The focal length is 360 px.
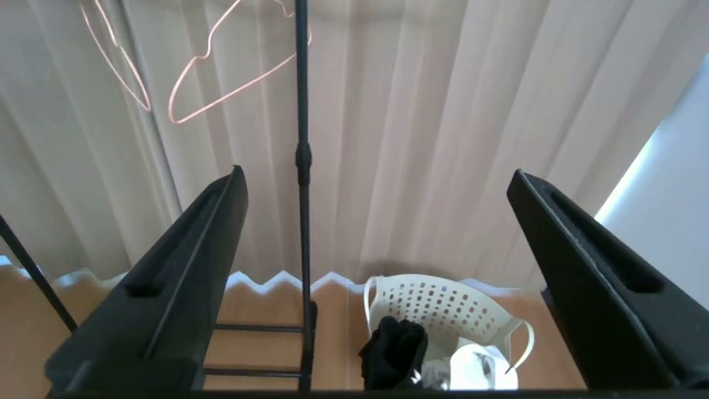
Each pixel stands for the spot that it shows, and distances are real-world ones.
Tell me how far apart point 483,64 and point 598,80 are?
13.47 inches

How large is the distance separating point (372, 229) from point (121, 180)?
2.782ft

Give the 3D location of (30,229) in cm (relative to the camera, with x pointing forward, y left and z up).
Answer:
(123.8, 113.1, -10.8)

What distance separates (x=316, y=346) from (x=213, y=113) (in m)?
0.883

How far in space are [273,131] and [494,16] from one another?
65.3cm

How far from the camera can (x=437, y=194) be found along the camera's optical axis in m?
1.233

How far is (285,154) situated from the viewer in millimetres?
1098

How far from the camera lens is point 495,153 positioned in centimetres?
113.1

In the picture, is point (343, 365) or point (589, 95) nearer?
point (589, 95)

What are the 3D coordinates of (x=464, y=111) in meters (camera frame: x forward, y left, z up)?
(1.029, -0.318, 0.252)

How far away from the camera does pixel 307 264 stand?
0.944m

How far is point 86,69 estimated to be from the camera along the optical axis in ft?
2.959

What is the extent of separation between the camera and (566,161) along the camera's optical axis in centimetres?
116.4

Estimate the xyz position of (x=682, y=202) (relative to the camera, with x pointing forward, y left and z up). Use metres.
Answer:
(0.999, -0.925, -0.009)

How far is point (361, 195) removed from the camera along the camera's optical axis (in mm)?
1223

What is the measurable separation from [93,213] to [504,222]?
1442mm

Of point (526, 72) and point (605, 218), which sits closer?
point (526, 72)

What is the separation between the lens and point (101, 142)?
3.373 ft

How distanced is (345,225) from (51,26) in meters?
0.974

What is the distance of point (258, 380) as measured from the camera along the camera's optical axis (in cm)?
120.6

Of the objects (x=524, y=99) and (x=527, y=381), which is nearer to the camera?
(x=524, y=99)
